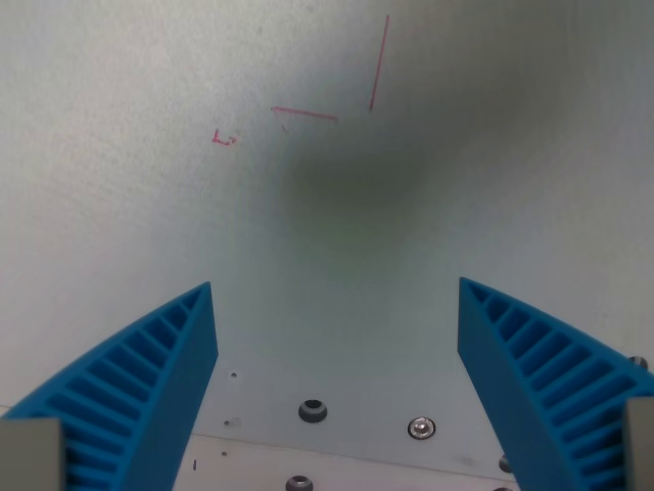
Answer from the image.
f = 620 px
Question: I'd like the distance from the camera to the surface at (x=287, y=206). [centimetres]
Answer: 31.9 cm.

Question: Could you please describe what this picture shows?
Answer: Two blue ribbed gripper fingers reach over a pale, smooth surface that has a few thin red marks and some round fittings or holes on it.

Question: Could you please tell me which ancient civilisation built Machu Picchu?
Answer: The Inca

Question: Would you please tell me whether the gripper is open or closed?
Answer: The gripper is open.

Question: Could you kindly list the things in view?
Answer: In view are two blue gripper fingers, a pale surface, thin red marks, and several round fittings or holes.

